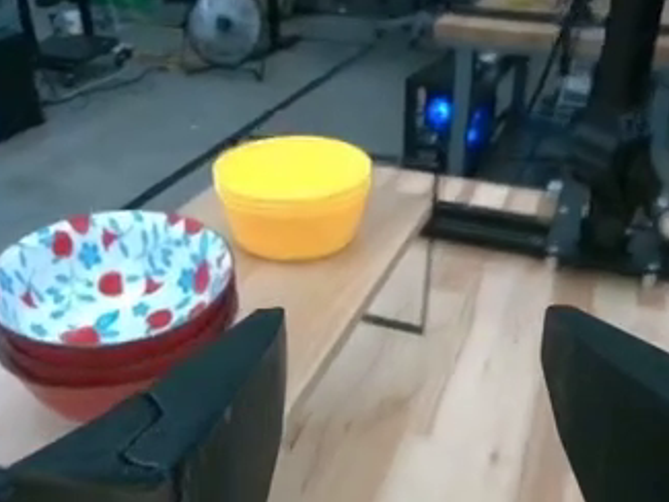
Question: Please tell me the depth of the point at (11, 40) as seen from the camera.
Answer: approximately 129.4in

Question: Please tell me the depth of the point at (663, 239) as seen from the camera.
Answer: approximately 30.1in

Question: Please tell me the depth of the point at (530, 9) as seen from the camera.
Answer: approximately 82.9in

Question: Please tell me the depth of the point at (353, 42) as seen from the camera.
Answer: approximately 199.4in

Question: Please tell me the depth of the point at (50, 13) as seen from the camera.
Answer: approximately 170.3in

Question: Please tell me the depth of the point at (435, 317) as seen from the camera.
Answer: approximately 26.9in

